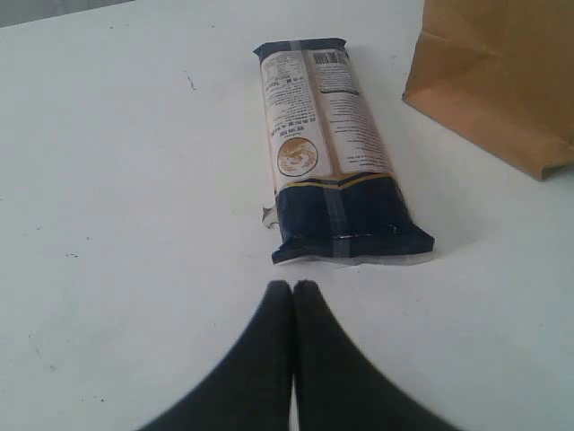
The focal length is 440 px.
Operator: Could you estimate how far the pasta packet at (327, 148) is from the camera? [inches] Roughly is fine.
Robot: 12 in
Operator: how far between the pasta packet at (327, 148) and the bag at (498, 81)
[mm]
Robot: 131 mm
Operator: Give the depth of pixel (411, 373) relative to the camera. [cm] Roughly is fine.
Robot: 23 cm
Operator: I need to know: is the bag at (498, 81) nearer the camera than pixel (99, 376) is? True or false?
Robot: False
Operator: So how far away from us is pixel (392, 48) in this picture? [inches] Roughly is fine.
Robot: 19 in
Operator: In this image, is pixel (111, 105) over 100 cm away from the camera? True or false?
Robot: False
